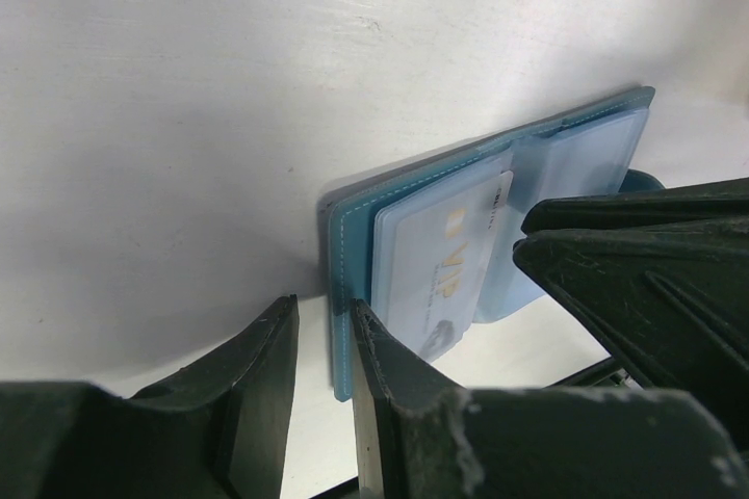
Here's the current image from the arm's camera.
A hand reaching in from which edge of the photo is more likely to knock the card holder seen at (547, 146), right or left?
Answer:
Right
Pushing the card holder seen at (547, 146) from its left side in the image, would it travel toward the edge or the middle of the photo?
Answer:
The edge
